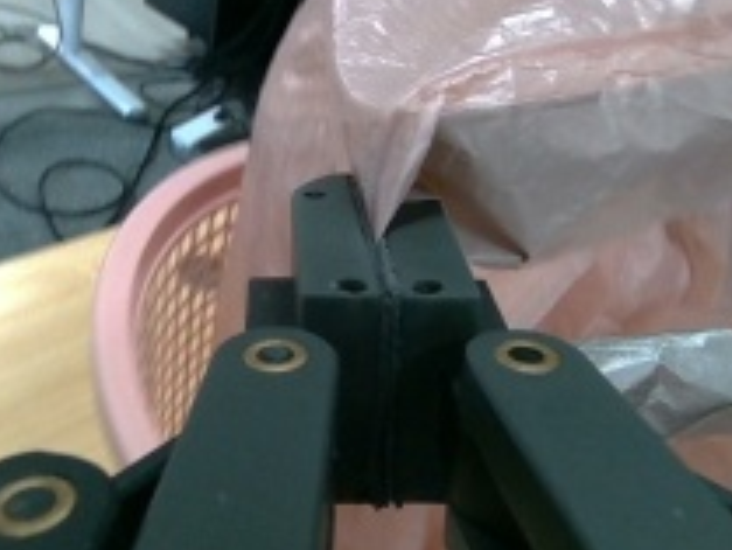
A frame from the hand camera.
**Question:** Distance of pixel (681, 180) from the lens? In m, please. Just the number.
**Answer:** 0.15

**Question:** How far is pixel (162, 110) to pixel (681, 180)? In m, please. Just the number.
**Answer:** 2.04

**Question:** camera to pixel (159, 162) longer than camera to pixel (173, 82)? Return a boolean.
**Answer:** False

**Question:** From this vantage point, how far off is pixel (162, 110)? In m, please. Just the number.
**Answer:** 2.04

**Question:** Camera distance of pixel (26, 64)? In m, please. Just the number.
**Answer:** 2.01

